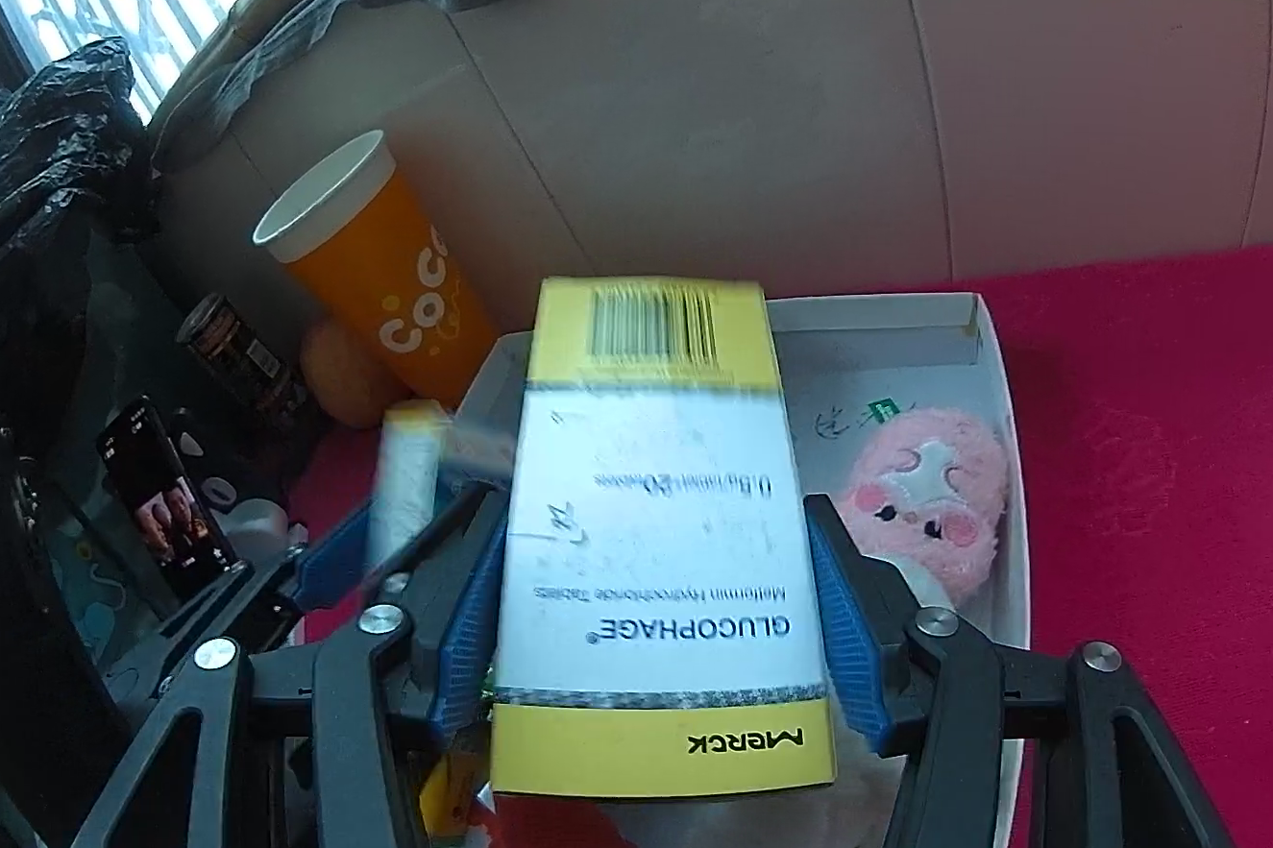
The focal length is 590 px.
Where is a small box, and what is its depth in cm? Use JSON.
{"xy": [659, 639], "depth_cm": 8.9}
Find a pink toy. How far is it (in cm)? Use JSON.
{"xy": [920, 504], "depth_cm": 17.0}
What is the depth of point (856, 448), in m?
0.24
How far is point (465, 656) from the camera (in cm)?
7.6
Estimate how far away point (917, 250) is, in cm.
27.7
